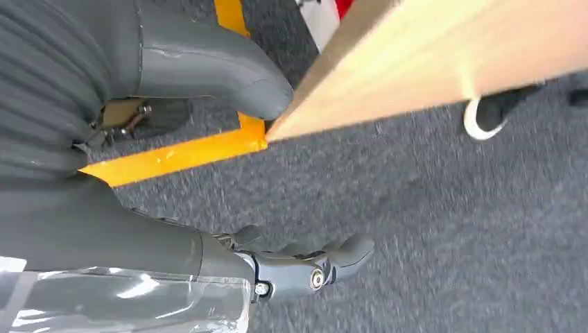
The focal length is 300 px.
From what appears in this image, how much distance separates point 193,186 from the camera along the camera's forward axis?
70.6 cm

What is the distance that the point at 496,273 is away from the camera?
2.715 ft

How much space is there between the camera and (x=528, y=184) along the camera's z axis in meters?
0.834

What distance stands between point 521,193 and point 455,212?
20.8 cm

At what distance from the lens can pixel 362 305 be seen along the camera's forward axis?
2.534 ft

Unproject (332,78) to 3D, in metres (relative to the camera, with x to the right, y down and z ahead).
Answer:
(0.023, -0.056, 0.184)

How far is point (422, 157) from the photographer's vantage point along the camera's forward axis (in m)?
0.785

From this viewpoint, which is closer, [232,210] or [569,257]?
[232,210]

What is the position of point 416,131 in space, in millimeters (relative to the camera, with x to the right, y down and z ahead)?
(319, -97, 782)

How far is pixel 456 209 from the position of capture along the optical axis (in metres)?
0.803

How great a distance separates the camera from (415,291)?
793 mm

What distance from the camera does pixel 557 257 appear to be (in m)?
0.856

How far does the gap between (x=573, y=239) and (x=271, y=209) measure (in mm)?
881

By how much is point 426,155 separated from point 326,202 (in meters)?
0.292

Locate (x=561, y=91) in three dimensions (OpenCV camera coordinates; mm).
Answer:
(760, -218, 843)

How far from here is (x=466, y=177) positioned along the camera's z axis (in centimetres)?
80.5

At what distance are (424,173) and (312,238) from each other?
13.40 inches

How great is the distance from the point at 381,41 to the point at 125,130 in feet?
2.141

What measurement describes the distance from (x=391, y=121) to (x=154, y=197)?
60.9 centimetres
